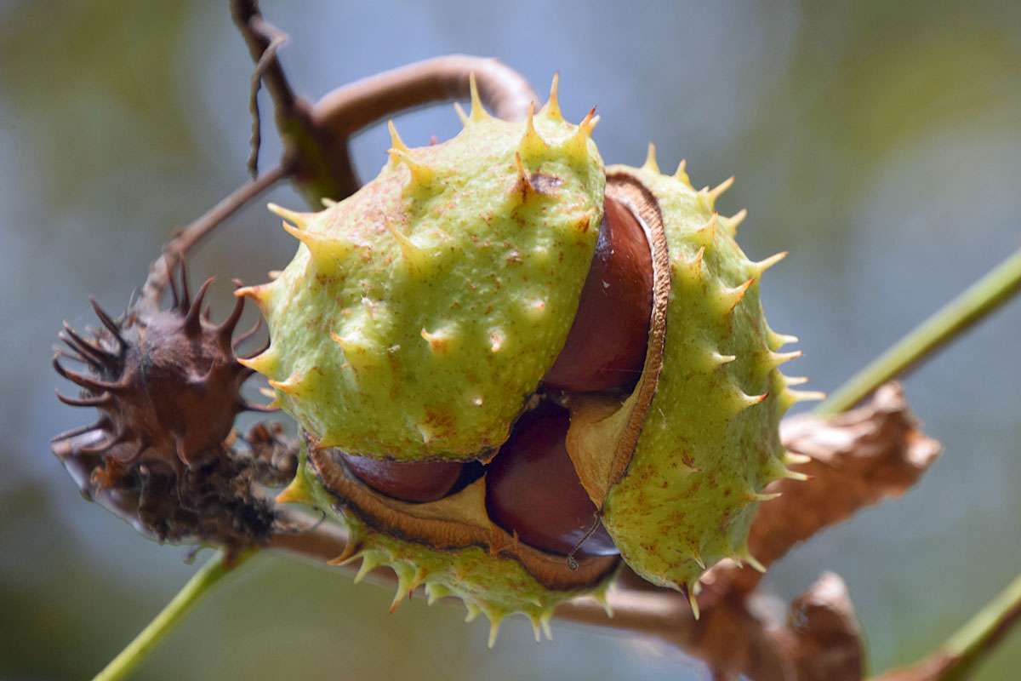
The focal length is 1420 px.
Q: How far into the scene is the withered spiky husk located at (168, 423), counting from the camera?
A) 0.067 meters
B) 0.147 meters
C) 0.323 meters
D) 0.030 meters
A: B
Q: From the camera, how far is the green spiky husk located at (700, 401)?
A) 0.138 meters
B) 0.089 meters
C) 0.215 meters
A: A
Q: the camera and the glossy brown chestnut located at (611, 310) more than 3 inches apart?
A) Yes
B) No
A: A
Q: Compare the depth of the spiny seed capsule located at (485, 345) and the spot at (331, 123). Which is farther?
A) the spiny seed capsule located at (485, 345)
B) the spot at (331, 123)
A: B
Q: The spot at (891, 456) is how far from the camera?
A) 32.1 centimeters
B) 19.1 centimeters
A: B
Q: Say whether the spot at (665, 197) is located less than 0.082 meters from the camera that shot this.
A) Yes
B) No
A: B
